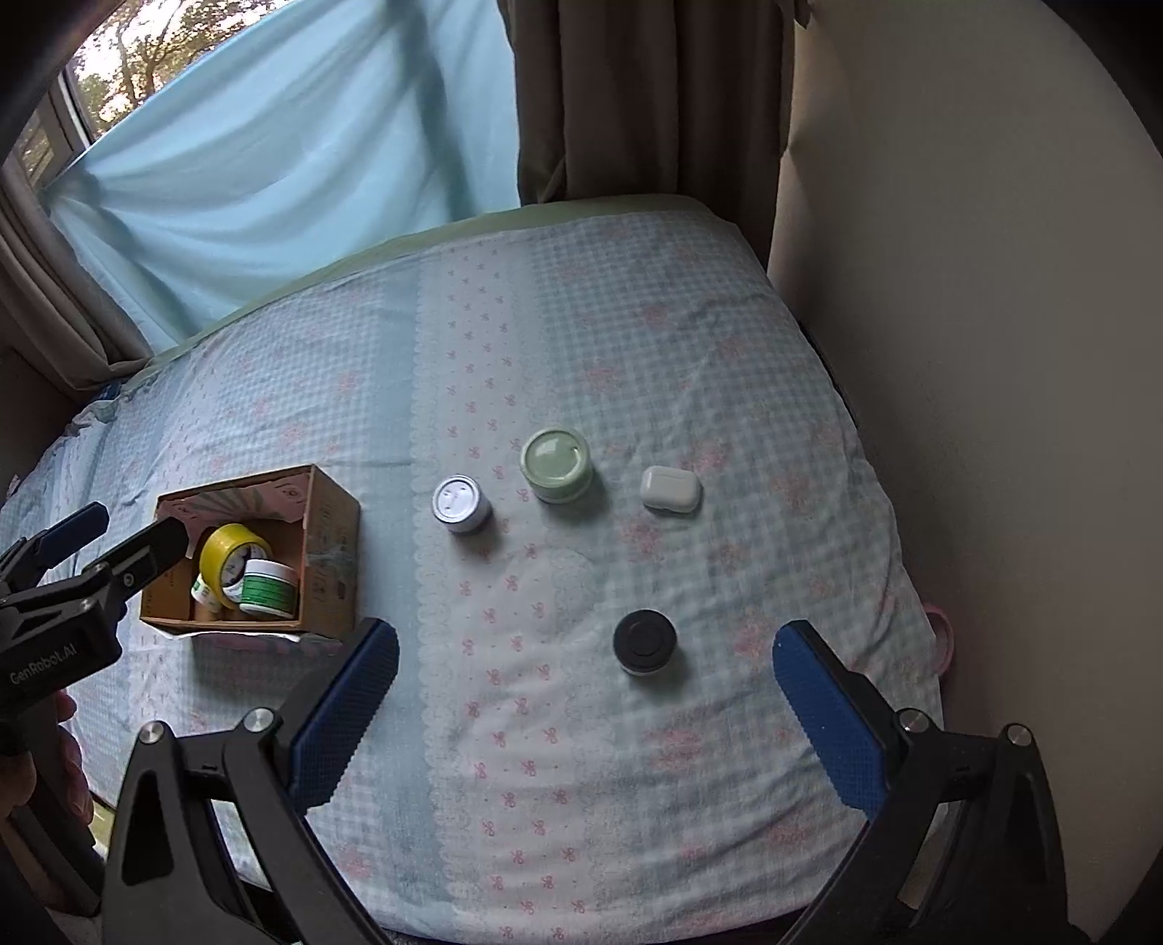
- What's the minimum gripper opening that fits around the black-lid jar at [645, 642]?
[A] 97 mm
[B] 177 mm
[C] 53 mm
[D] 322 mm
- C
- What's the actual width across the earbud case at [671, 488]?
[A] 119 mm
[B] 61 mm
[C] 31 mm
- B
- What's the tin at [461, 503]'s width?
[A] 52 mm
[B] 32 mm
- A
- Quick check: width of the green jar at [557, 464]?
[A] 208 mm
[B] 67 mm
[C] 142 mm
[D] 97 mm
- B
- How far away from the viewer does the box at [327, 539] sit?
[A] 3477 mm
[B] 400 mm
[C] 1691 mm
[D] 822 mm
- B
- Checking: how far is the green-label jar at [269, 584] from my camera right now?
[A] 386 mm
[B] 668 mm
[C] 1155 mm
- A
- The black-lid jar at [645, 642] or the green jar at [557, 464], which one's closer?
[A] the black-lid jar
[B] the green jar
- A
